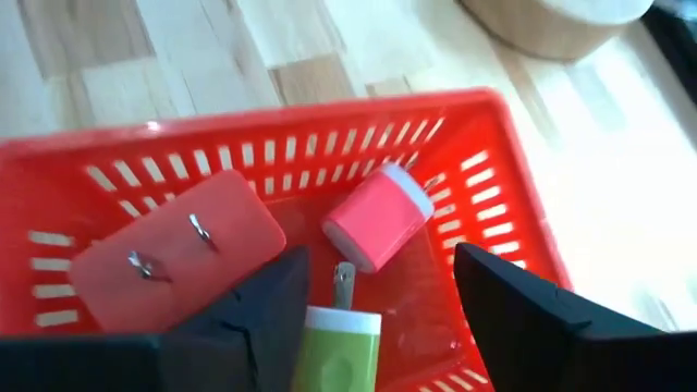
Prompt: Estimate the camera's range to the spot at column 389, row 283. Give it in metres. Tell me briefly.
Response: It's 0.156 meters away.

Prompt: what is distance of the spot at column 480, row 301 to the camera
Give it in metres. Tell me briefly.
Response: The spot at column 480, row 301 sits about 0.089 meters away.

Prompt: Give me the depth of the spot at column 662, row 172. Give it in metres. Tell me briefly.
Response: About 0.219 meters from the camera.

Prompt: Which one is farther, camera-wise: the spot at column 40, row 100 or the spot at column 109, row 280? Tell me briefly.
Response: The spot at column 40, row 100 is more distant.

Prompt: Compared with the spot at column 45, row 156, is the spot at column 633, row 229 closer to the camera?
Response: Nope.

